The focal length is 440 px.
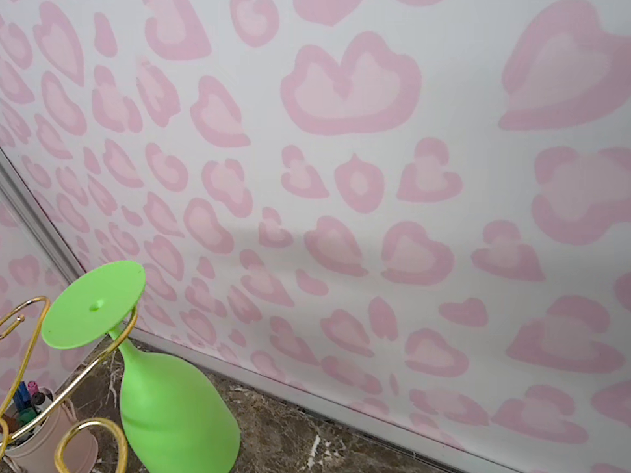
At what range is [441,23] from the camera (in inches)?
11.17

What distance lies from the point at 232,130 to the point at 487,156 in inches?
7.92

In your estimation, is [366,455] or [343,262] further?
[366,455]

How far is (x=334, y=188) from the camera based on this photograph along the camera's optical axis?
382 millimetres

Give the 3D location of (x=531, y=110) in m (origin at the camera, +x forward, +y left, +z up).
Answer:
(0.290, -0.115, 0.064)

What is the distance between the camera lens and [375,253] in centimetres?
40.2

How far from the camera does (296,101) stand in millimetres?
352

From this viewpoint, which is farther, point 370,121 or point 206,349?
point 206,349

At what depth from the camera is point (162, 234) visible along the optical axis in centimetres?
54.8

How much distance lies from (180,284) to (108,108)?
245 millimetres

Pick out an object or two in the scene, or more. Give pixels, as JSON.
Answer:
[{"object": "glass", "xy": [176, 423]}]

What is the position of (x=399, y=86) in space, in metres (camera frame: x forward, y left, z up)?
(0.313, -0.049, 0.088)

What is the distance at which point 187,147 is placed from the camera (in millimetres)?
433

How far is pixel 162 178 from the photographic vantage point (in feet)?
1.571

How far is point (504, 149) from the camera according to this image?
308 millimetres

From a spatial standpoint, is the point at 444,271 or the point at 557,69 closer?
the point at 557,69

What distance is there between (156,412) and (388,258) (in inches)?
8.93

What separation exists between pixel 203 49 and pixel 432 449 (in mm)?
444
